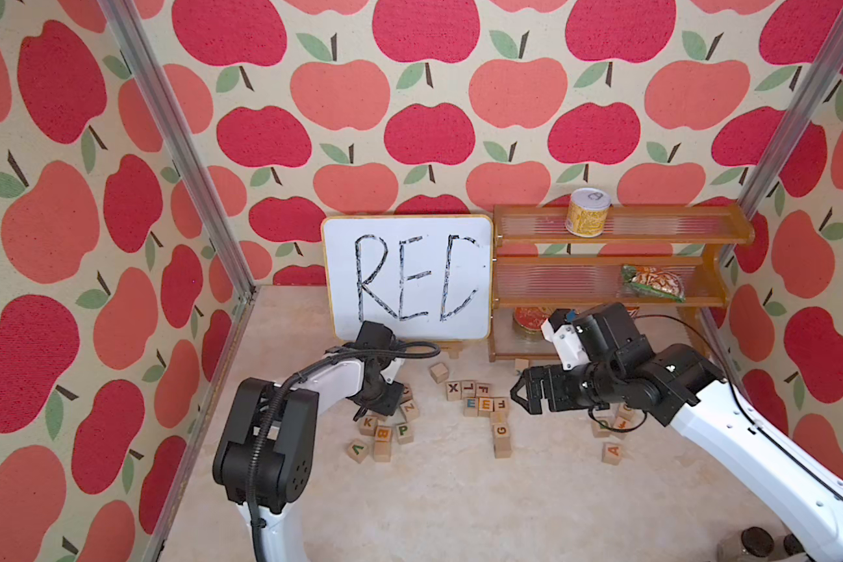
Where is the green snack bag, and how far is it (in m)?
(656, 280), 0.955 m
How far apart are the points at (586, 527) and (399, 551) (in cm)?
33.6
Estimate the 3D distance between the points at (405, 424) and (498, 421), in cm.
18.7
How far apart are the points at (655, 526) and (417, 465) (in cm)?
44.8
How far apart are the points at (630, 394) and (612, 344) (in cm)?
6.5
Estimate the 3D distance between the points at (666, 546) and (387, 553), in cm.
49.1
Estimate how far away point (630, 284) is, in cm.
96.7
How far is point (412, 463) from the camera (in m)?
0.93
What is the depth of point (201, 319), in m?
1.06
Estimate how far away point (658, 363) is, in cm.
52.3
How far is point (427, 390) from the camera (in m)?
1.04
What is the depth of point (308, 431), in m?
0.54
